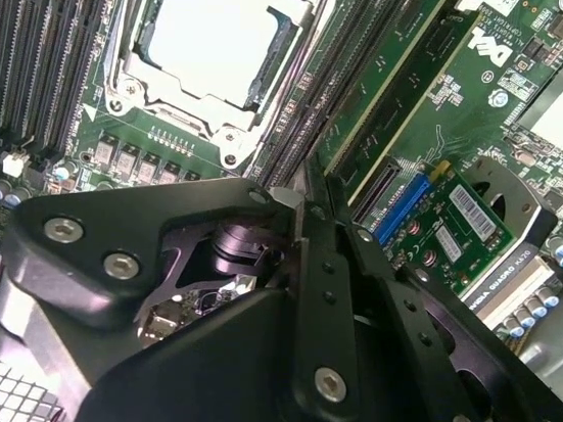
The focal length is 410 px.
| proximity winner the CPU socket at <219, 36> vs the surface at <534, 392> | the surface at <534, 392> |
| the surface at <374, 185> observed depth | 19.2cm |
| sensor-to-surface at <550, 266> distance | 21.9cm |
| more distant of the surface at <238, 33> / the surface at <391, 415> | the surface at <238, 33> |
| the surface at <163, 358> compared to the surface at <370, 350>, nearer | the surface at <163, 358> |
| distance the CPU socket at <219, 36> to the surface at <391, 415> | 14.4cm |
| spatial distance the surface at <374, 185> to the surface at <163, 358> | 14.6cm |
